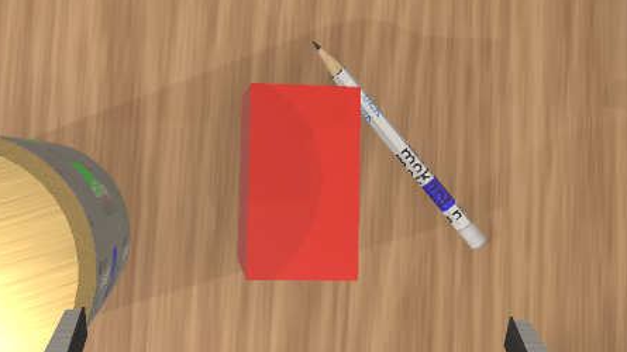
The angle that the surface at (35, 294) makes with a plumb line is 90 degrees.
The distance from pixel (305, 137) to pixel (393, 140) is 65 millimeters.
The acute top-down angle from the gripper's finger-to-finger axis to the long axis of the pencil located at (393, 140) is 49 degrees.
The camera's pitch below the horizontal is 81 degrees.
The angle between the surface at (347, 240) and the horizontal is 0 degrees.
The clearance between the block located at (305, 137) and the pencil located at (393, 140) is 5 millimeters.
